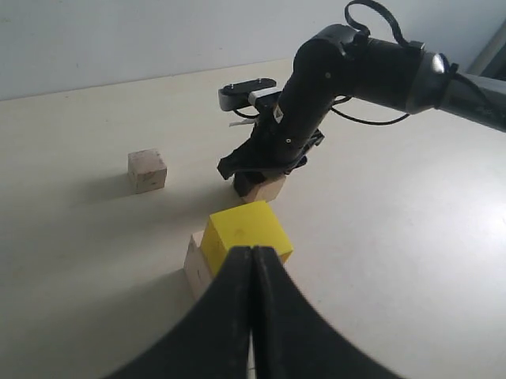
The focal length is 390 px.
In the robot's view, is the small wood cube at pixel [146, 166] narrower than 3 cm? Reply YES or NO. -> NO
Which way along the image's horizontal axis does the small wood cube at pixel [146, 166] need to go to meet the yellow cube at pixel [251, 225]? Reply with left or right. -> Right
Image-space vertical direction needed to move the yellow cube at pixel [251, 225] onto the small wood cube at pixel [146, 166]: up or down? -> Up
